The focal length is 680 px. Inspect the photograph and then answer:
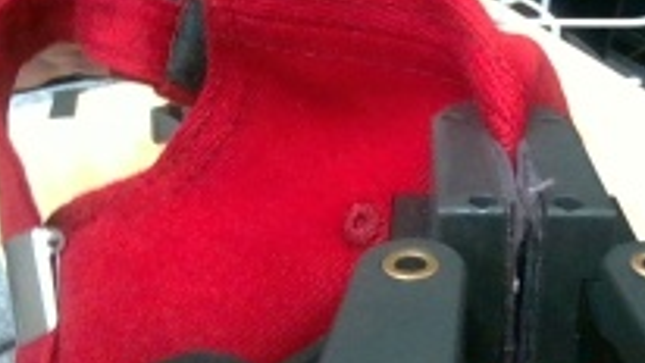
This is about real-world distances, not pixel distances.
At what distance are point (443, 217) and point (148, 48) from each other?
125 mm

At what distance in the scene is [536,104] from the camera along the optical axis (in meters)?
0.113

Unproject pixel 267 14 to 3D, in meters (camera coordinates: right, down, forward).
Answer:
(-0.010, -0.030, 0.124)

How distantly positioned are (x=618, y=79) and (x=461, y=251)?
2.298 feet

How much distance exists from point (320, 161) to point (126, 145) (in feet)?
1.594

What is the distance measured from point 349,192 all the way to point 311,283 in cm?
2.0

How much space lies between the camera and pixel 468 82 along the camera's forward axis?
0.123 meters

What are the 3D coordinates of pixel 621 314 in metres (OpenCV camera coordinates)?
(0.030, 0.013, 0.065)

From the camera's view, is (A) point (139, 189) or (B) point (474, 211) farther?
(A) point (139, 189)

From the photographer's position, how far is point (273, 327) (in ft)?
0.446

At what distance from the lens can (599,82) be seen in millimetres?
689

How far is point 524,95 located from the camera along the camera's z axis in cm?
10.8

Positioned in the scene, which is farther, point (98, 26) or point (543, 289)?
point (98, 26)

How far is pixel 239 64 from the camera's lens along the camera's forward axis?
0.135m

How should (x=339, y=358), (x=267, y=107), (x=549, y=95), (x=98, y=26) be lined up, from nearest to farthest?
(x=339, y=358) → (x=549, y=95) → (x=267, y=107) → (x=98, y=26)

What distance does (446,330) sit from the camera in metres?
0.062

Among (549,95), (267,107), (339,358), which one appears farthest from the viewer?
(267,107)

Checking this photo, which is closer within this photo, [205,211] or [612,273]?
[612,273]

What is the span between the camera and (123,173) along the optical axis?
57.3 centimetres

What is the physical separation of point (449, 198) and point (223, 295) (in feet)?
0.230

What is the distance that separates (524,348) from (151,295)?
0.078 meters

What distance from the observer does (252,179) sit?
0.481 feet

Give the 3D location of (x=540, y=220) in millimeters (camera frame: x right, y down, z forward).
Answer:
(25, 5, 77)
